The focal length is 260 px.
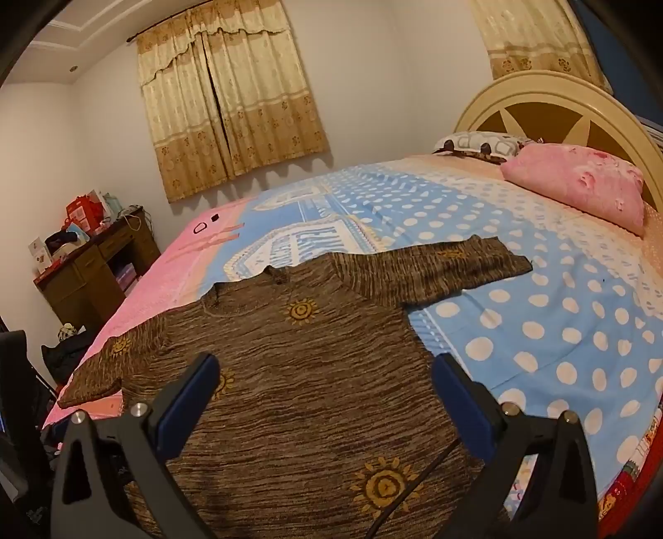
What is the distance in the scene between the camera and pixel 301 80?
158.8 centimetres

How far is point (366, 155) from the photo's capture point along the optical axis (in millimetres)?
2057

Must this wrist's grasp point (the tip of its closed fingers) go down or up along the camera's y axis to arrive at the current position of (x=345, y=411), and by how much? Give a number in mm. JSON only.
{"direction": "down", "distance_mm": 80}

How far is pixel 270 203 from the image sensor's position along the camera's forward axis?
102.2cm

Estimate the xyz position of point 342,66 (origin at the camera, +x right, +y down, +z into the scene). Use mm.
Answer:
(168, -1877, 1588)

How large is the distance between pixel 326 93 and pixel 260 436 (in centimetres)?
232.3

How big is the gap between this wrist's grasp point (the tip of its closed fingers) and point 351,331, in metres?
0.164

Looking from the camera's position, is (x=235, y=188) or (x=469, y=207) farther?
(x=235, y=188)

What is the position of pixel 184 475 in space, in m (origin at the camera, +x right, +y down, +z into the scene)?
(-0.136, 0.188, 0.167)

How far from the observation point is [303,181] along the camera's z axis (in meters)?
1.296

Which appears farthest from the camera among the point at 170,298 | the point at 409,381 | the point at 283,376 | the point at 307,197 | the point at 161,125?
the point at 161,125

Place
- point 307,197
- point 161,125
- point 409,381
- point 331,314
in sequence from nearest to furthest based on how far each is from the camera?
1. point 409,381
2. point 331,314
3. point 307,197
4. point 161,125

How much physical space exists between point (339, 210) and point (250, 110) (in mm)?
1669

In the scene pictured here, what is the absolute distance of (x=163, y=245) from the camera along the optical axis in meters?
2.131

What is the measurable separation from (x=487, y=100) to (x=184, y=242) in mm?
1829

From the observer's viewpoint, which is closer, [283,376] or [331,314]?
[283,376]

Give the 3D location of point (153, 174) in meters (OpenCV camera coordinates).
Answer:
(-1.549, -1.001, 1.780)

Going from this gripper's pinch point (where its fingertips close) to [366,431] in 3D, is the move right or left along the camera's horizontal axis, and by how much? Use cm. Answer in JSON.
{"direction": "right", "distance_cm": 3.6}

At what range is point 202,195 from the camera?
200.6 cm

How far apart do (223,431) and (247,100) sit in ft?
7.301

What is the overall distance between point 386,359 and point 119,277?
2069mm

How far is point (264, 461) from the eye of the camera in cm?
18.1

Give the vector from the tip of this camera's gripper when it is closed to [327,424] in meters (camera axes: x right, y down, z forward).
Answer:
(0.003, 0.090, 0.074)

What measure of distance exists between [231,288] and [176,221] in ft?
6.893

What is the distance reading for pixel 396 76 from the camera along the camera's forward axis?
167.1cm

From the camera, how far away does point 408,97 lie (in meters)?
1.790
